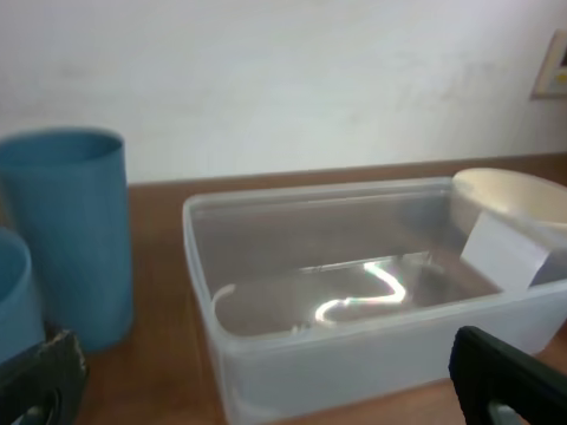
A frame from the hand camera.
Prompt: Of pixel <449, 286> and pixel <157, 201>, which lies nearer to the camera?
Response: Pixel <449, 286>

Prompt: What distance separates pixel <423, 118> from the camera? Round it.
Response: About 0.75 m

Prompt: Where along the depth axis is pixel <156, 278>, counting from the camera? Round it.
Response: About 0.40 m

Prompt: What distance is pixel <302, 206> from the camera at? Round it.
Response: About 0.39 m

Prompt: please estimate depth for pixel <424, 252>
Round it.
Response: About 0.48 m

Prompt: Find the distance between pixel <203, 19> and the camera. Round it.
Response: About 0.53 m

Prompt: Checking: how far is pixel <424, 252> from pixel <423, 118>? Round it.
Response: About 0.37 m

